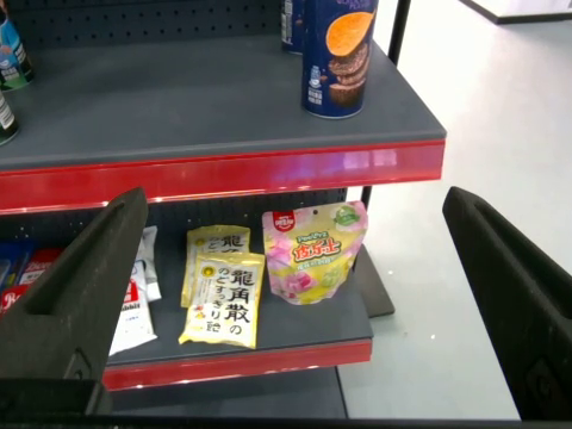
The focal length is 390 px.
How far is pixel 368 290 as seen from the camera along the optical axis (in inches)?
53.06

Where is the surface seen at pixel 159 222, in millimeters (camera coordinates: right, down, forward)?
(-275, 17, 822)

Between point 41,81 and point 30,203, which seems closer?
point 30,203

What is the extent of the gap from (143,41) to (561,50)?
3.107 metres

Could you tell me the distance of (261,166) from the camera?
0.368m

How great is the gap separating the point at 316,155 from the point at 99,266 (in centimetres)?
29.8

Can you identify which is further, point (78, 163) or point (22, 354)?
point (78, 163)

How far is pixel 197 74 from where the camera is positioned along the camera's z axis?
0.487 metres

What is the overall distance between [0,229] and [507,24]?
344.9cm

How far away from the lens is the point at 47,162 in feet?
1.123

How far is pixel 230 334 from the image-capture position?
66.5cm

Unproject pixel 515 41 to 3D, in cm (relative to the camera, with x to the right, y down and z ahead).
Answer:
(159.5, -121.1, 278.8)

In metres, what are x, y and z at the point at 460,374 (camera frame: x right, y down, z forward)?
(0.531, 0.490, 1.213)

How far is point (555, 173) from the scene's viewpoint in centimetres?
189.4

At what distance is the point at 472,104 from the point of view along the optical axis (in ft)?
7.398

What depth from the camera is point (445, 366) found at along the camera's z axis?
1.232m

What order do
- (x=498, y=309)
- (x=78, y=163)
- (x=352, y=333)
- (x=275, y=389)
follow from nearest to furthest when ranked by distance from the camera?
(x=498, y=309)
(x=78, y=163)
(x=352, y=333)
(x=275, y=389)

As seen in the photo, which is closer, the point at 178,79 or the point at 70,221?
the point at 178,79

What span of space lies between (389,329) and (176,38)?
1103 millimetres

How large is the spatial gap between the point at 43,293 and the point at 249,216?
0.766 meters

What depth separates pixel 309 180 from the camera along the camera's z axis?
0.380 m

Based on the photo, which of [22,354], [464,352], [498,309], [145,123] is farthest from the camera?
[464,352]

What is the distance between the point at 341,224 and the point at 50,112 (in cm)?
43.8
